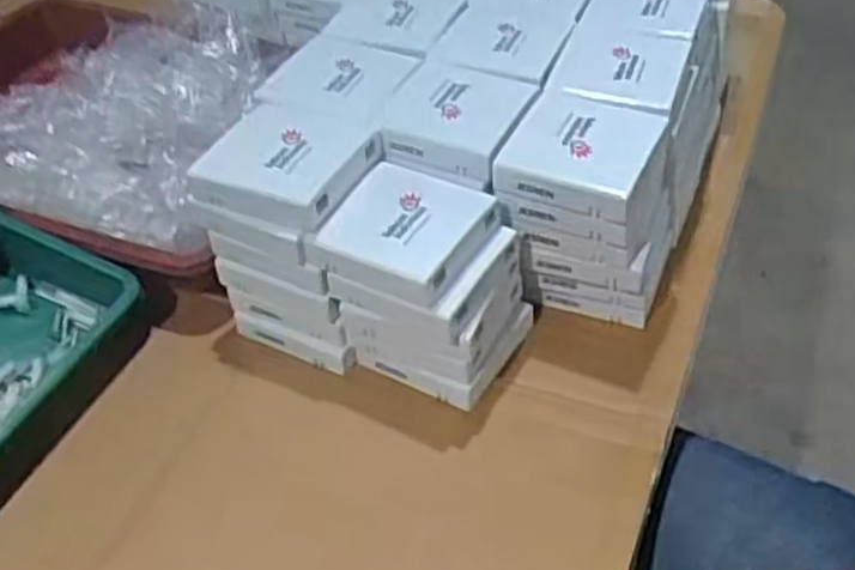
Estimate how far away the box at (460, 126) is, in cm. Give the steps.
Edge pixels: (389, 100), (507, 137)
True size ≈ 8.1 cm
Size in the image = √((507 − 389)² + (137 − 100)²) = 124 px
Focal length ≈ 930 px
Distance from the camera = focal length × true size ÷ size in the image = 930 × 8.1 ÷ 124 = 60.8 cm
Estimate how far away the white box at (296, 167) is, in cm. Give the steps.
Edge pixels: (188, 191), (379, 135)
True size ≈ 12.1 cm
Size in the image = √((379 − 188)² + (191 − 135)²) = 199 px
Distance from the camera = focal length × true size ÷ size in the image = 930 × 12.1 ÷ 199 = 56.5 cm
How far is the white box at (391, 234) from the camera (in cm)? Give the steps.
Edge pixels: (308, 254), (497, 205)
True size ≈ 11.6 cm
Size in the image = √((497 − 308)² + (254 − 205)²) = 195 px
Distance from the camera = focal length × true size ÷ size in the image = 930 × 11.6 ÷ 195 = 55.3 cm
